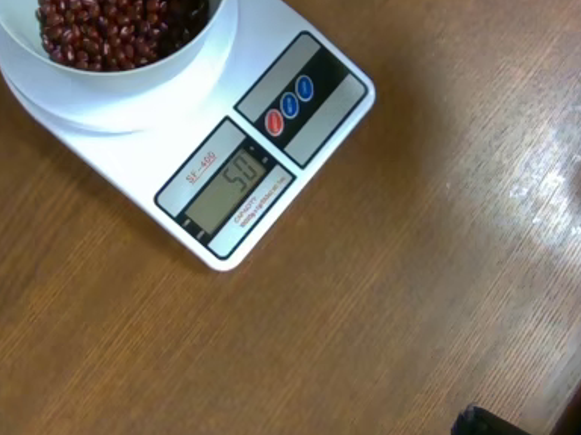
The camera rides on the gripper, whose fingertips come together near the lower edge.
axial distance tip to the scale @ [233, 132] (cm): 22.3
